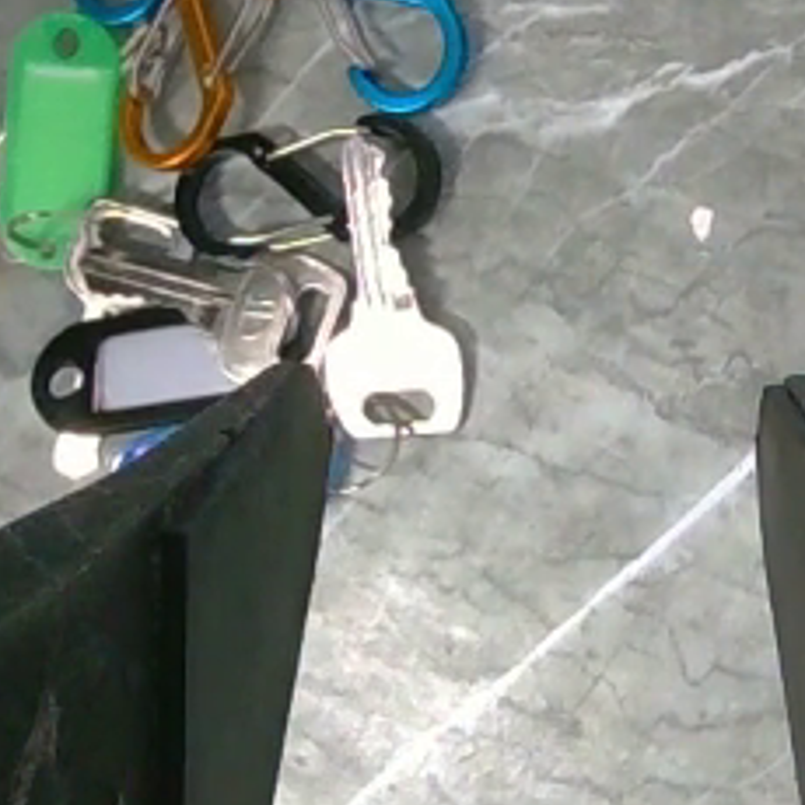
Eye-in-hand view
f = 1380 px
How long is the green tag from one end to the other?
=> 0.048 m
